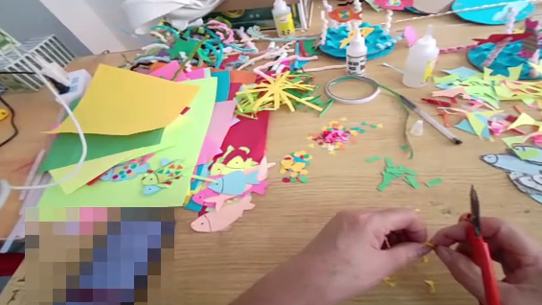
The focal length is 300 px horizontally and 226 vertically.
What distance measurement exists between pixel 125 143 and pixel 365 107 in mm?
392

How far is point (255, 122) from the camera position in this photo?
18.69 inches

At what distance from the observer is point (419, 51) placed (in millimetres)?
397

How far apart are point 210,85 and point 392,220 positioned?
0.422 metres

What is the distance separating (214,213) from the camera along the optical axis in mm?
394

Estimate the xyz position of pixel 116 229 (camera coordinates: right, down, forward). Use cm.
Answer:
(-18.4, 11.7, 39.3)

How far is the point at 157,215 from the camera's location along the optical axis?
1.305ft

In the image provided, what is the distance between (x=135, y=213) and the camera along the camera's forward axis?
1.283 feet

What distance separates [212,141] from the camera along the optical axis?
466mm

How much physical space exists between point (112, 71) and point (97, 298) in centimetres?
48.1

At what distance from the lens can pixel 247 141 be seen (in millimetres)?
452

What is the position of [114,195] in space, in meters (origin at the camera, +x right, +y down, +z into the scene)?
(-0.208, 0.071, 0.427)

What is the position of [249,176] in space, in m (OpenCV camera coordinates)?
(-0.028, 0.040, 0.413)

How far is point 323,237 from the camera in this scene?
250 millimetres

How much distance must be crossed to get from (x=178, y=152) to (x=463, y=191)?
1.241ft

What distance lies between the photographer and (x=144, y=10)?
56.3cm

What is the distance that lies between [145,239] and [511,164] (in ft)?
1.491

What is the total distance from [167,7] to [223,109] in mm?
330
